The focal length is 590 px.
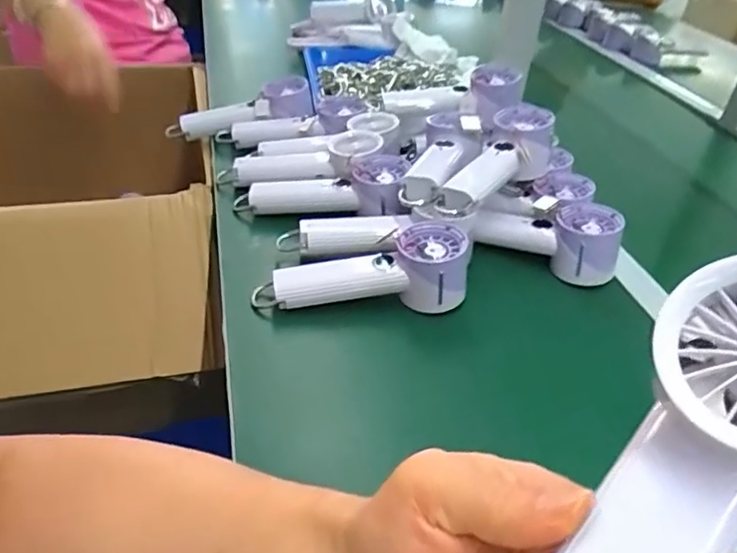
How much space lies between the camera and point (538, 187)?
2.135 ft

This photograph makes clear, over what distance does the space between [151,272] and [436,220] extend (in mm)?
346

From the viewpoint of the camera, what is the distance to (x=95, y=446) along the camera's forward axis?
0.345 m

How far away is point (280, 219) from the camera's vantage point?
0.651m

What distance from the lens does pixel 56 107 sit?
0.890m

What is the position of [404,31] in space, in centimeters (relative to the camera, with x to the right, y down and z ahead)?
(6.5, -43.3, 105.3)

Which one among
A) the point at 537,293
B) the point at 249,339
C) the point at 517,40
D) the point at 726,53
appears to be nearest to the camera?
the point at 249,339

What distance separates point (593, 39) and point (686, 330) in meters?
1.393

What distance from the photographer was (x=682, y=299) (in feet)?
0.631

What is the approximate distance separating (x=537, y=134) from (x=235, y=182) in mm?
345

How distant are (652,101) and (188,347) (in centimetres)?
120.4

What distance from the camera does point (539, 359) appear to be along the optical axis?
0.664m

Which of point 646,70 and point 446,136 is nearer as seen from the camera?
point 446,136

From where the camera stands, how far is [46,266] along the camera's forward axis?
0.655m

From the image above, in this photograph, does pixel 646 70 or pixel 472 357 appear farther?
pixel 646 70

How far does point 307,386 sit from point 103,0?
954 millimetres

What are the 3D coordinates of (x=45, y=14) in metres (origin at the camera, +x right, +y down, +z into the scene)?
(-0.463, -0.376, 0.853)

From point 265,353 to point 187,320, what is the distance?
0.603 ft

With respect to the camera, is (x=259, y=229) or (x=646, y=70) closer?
(x=259, y=229)

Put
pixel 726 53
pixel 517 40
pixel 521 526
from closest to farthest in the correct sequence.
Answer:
1. pixel 521 526
2. pixel 517 40
3. pixel 726 53

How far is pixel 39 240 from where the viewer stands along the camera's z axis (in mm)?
655

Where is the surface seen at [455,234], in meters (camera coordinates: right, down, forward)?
(0.081, -0.039, 0.553)

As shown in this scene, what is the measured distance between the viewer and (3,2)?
0.909 metres
